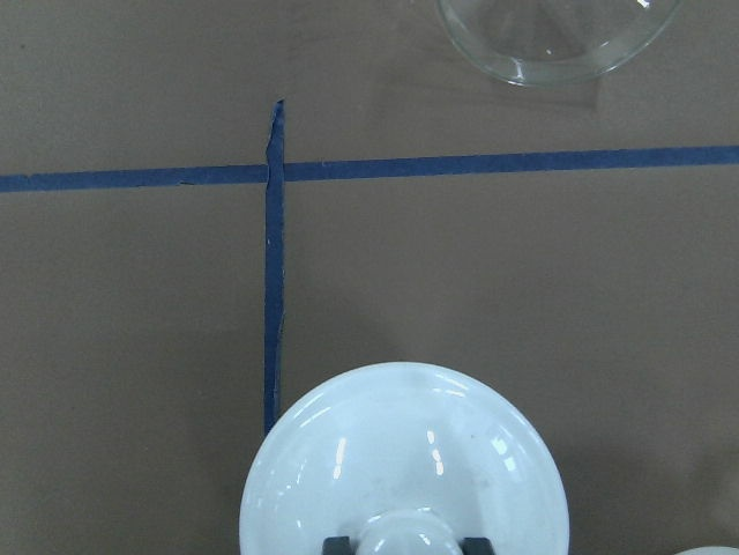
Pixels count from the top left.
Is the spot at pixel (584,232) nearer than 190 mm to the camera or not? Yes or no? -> no
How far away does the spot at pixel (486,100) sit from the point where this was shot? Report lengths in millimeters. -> about 280 mm
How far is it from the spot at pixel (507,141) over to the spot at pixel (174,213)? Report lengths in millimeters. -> about 176 mm
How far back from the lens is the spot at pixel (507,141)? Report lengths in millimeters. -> about 276 mm
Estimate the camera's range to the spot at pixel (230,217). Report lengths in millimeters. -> about 277 mm
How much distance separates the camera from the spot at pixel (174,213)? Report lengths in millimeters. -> about 279 mm
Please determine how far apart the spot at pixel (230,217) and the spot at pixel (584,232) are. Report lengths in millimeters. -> about 179 mm
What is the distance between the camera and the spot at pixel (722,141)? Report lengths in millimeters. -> about 270 mm
